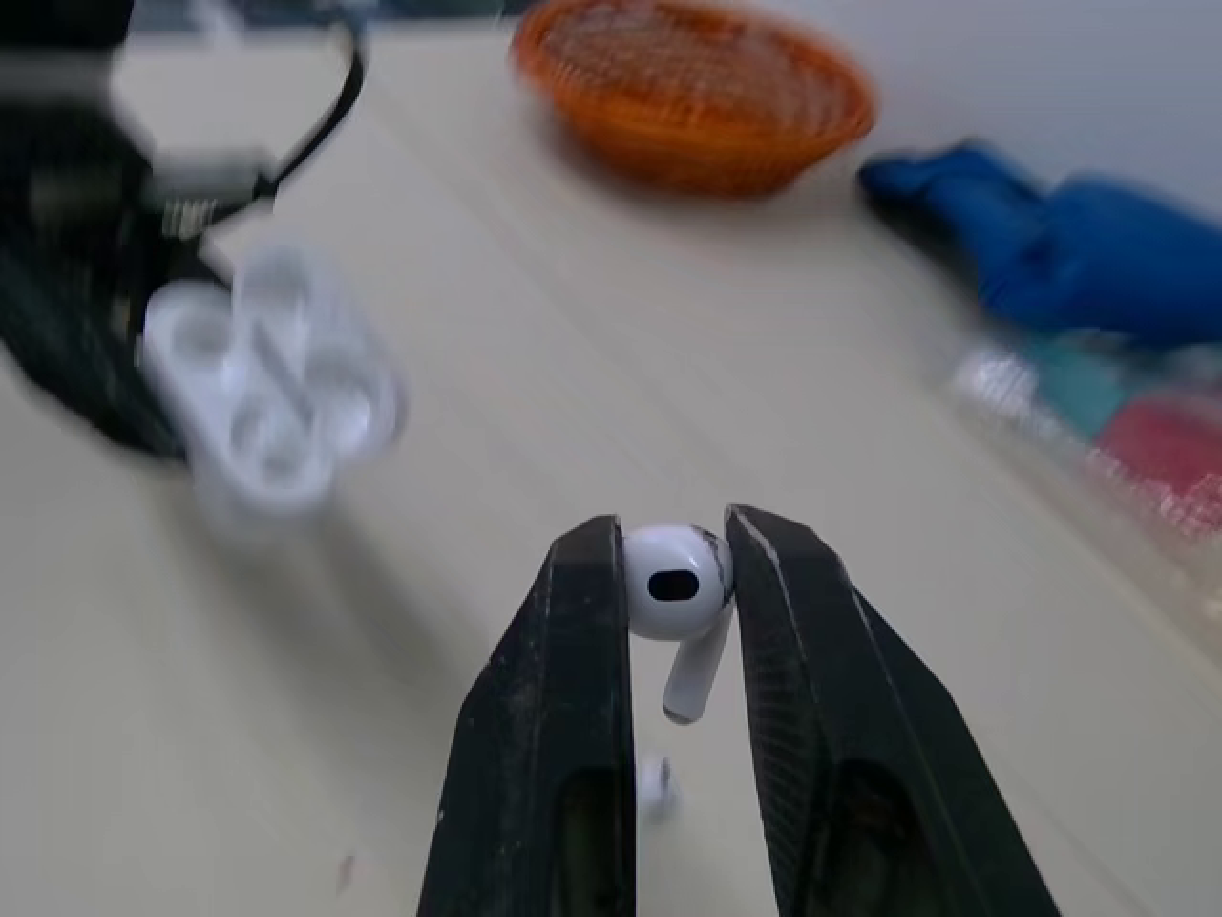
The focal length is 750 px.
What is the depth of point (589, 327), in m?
0.452
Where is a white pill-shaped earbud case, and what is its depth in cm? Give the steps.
Location: (277, 386)
Edges: (181, 430), (370, 335)
Size in the image = sqrt((370 - 181)^2 + (430 - 335)^2) = 212 px
True size ≈ 4.6 cm
Depth = focal length * true size / size in the image = 750 * 4.6 / 212 = 16.3 cm
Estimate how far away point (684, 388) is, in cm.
42.8
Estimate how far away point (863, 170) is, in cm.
58.7
